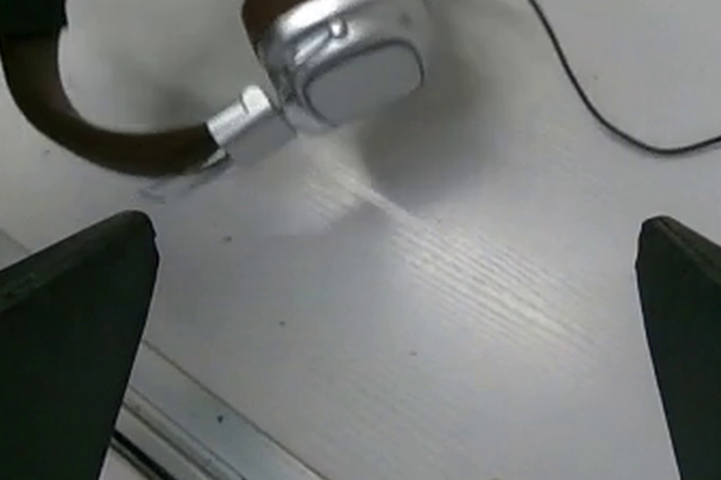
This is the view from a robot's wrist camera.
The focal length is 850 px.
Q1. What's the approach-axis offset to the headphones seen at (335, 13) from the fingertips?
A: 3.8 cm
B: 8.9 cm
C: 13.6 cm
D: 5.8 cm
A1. C

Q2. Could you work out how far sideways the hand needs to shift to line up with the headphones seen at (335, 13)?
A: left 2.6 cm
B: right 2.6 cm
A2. A

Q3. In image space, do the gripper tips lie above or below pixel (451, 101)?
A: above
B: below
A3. B

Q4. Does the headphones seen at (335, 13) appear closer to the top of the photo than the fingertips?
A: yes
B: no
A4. A

